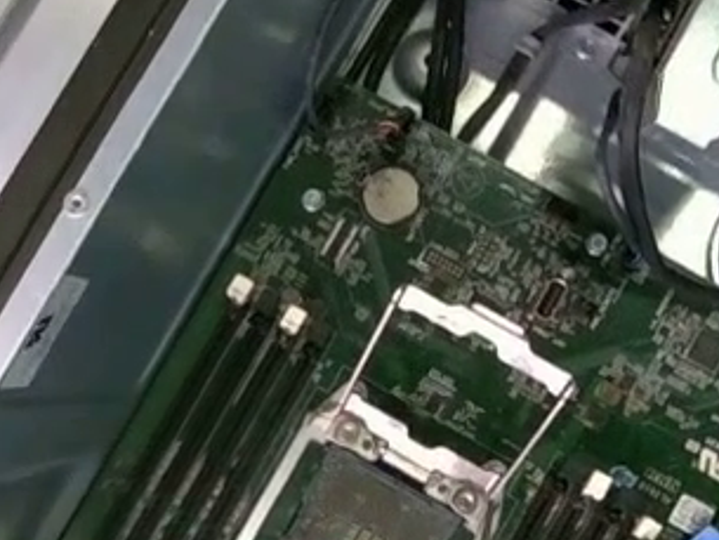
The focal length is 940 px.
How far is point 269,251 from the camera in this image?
13.04 inches

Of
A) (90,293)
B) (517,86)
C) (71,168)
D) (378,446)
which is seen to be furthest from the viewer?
(517,86)

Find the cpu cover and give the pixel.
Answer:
(491, 345)

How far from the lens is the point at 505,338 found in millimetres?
283

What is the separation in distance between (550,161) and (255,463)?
152 millimetres

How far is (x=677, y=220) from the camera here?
1.124 ft

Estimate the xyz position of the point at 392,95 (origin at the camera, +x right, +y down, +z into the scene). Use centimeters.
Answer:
(1.3, -6.5, 35.4)

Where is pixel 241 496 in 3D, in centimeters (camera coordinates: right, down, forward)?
(-4.0, 7.8, 32.0)

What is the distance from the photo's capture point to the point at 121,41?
184mm

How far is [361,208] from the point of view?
33.0 centimetres

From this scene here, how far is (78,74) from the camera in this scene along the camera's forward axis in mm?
183

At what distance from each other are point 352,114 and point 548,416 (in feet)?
0.414

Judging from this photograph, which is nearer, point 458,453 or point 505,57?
point 458,453

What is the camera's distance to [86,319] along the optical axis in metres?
0.240

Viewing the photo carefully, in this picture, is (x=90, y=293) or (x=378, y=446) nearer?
(x=90, y=293)

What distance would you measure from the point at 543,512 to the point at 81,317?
167mm

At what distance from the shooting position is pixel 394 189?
1.069 ft
